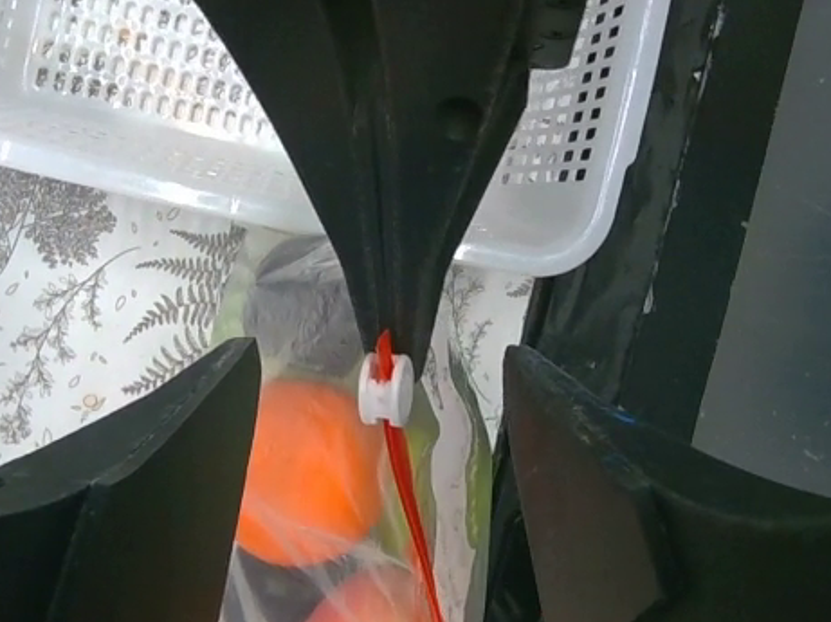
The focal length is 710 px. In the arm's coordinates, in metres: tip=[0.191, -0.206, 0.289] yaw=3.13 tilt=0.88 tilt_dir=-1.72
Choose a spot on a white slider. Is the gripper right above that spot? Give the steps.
White slider: pixel (384, 401)
Going straight down, the gripper lands at: (372, 354)
Gap right in the image ≈ 0.002 m
Gap up in the image ≈ -0.010 m
Image right, in the arm's axes = (cos(yaw), sin(yaw)) = (cos(3.13), sin(3.13)) = (-1.000, 0.012)
Image up, in the arm's axes = (-sin(yaw), cos(yaw)) = (-0.012, -1.000)
Move = gap right × image right + gap up × image up = 0.002 × (-1.000, 0.012) + (-0.010) × (-0.012, -1.000) = (-0.002, 0.010) m
Target = tip + move = (0.191, -0.206) + (-0.002, 0.010) = (0.189, -0.196) m
Length of the move = √((-0.002)² + 0.010²) = 0.010 m
Lined up (within 0.02 m)? 0.010 < 0.02, so yes
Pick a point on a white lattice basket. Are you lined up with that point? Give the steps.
White lattice basket: pixel (8, 27)
Going straight down, the gripper lands at: (372, 354)
Gap right in the image ≈ -0.168 m
Gap up in the image ≈ 0.151 m
Image right, in the arm's axes = (cos(yaw), sin(yaw)) = (cos(3.13), sin(3.13)) = (-1.000, 0.012)
Image up, in the arm's axes = (-sin(yaw), cos(yaw)) = (-0.012, -1.000)
Move = gap right × image right + gap up × image up = -0.168 × (-1.000, 0.012) + 0.151 × (-0.012, -1.000) = (0.166, -0.153) m
Target = tip + move = (0.191, -0.206) + (0.166, -0.153) = (0.357, -0.359) m
Length of the move = √(0.166² + (-0.153)²) = 0.226 m
Lined up (within 0.02 m)? 0.226 ≥ 0.02, so no
